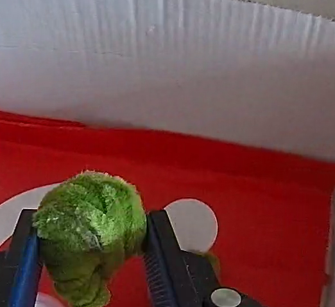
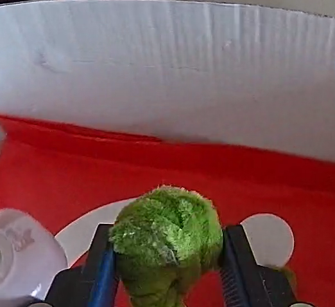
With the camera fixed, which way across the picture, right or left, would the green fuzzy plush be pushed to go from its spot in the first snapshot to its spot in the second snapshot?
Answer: right
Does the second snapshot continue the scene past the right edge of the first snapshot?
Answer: no
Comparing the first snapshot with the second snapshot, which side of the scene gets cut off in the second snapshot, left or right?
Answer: right
